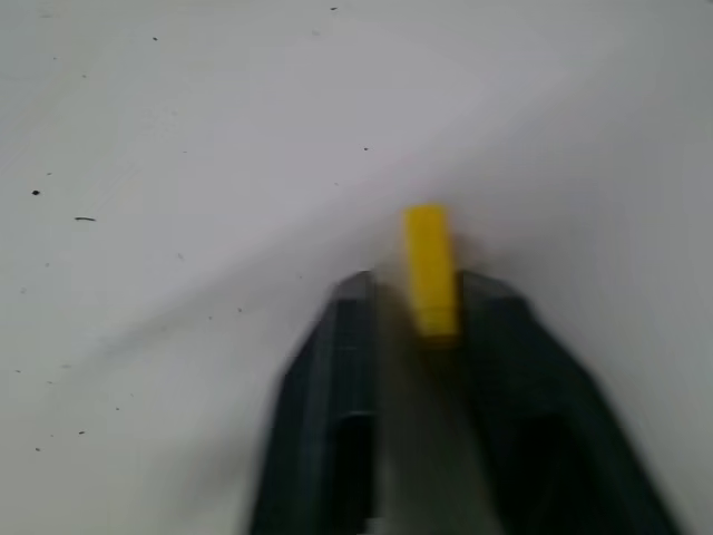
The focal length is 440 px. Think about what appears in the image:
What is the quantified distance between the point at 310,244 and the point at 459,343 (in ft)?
0.165

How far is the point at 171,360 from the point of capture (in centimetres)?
10.5

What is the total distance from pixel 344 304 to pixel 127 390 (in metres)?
0.061

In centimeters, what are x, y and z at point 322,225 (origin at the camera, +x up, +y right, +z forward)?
(1.1, -0.8, 12.2)

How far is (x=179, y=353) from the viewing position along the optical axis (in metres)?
0.106

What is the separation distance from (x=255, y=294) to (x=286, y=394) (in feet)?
0.161

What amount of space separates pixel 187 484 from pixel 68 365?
0.043 m

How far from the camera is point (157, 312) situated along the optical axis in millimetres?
112

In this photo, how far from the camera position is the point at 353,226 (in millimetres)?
121

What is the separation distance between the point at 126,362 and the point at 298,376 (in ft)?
0.194

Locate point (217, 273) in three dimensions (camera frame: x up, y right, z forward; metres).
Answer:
(-0.002, -0.035, 0.116)

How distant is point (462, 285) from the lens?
8.5 centimetres

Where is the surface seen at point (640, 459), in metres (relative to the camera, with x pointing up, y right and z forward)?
(-0.028, 0.041, 0.062)

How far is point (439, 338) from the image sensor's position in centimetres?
8.7

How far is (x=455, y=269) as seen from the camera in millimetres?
111

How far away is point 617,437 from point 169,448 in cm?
8.6

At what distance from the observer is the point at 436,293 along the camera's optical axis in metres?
0.090

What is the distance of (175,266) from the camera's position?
0.387 ft
